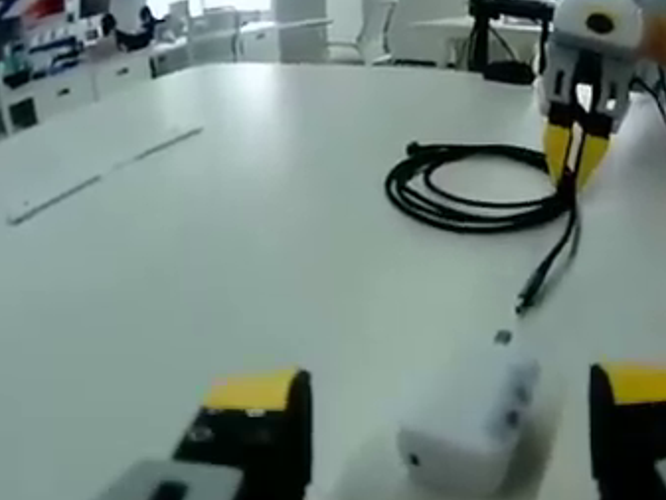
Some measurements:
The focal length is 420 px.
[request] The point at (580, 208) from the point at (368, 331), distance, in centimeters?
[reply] The distance is about 18.7 cm.
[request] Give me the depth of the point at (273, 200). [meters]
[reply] The point at (273, 200) sits about 0.337 m away.
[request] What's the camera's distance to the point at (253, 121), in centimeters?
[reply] Estimated at 54.3 cm.
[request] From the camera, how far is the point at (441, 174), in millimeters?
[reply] Its depth is about 340 mm.
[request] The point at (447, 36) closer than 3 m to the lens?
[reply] yes
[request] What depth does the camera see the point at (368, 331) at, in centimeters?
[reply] 20.4 cm or so.
